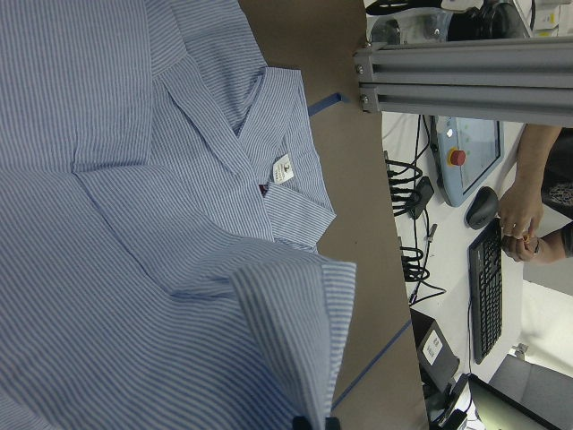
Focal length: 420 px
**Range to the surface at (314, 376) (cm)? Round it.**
16 cm

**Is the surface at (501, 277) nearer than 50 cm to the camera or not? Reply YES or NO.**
NO

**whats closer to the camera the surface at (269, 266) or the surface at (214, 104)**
the surface at (269, 266)

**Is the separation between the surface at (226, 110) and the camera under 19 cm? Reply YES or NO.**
NO

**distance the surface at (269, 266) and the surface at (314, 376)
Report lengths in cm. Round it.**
5 cm

